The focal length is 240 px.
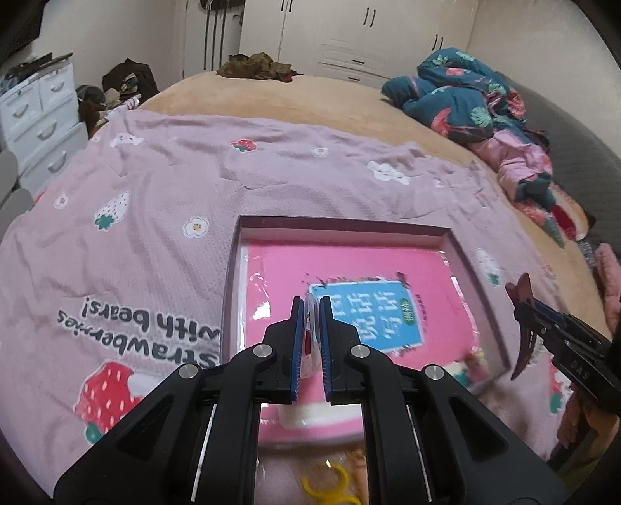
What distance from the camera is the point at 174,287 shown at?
0.704ft

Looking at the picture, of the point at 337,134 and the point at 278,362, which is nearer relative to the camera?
the point at 278,362

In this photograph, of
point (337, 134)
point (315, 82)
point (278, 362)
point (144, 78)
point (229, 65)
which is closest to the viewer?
point (278, 362)

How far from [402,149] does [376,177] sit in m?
0.152

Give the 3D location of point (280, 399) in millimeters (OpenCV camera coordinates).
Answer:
(-9, 43, 58)

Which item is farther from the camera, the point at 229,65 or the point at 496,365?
the point at 229,65

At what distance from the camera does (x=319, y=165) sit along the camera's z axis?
40.4 centimetres

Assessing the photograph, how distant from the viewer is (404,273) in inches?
11.51

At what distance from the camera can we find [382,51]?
1718mm

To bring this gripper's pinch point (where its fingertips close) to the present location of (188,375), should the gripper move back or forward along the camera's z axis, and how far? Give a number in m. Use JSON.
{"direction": "back", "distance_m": 0.074}

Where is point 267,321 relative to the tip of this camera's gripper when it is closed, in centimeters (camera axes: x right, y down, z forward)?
(-4.1, 3.7, 9.1)

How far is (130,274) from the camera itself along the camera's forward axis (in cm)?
20.9

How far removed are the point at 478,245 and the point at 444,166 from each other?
29.9cm

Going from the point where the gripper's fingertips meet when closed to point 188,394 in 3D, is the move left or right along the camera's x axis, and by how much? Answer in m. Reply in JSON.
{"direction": "left", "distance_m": 0.033}

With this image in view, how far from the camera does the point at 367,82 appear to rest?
79.03 inches

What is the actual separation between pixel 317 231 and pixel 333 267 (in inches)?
1.85

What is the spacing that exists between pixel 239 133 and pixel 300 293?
0.370 metres

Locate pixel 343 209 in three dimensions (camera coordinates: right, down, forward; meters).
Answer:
(0.048, -0.054, 0.336)

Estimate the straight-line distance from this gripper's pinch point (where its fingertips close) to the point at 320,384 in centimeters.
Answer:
10.6

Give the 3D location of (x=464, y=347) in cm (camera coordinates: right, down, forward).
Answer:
(19.1, 12.3, 23.1)

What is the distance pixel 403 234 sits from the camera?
311 millimetres

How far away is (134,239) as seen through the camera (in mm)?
236

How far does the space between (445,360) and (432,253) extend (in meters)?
0.164

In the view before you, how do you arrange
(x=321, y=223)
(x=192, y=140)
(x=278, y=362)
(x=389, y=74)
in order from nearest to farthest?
(x=278, y=362)
(x=321, y=223)
(x=192, y=140)
(x=389, y=74)

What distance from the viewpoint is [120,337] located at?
0.168 metres

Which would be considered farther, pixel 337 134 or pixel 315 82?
pixel 315 82

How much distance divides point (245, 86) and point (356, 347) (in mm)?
1065
